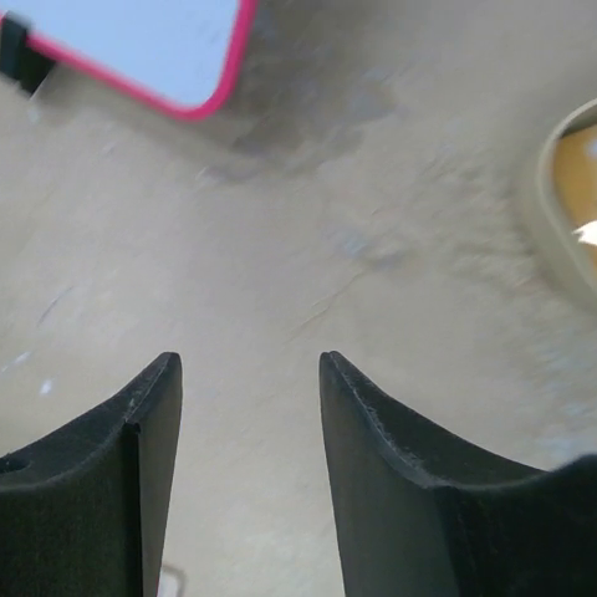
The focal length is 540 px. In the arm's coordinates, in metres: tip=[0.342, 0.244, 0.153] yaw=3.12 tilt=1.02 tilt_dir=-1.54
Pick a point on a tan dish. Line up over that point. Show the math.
Tan dish: at (542, 214)
Going straight down, the gripper lands at: (271, 366)
Gap right in the picture ≈ 0.134 m
Gap up in the picture ≈ 0.074 m
Picture right, in the arm's axes = (cos(yaw), sin(yaw)) = (cos(3.12), sin(3.12)) = (-1.000, 0.022)
Picture up, in the arm's axes = (-sin(yaw), cos(yaw)) = (-0.022, -1.000)
Move = gap right · picture right + gap up · picture up = 0.134 · (-1.000, 0.022) + 0.074 · (-0.022, -1.000) = (-0.136, -0.071) m
New position = tip + move = (0.342, 0.244) + (-0.136, -0.071) = (0.206, 0.173) m
Distance to move = √((-0.136)² + (-0.071)²) = 0.153 m
Already lined up (within 0.02 m)? 0.153 ≥ 0.02, so no
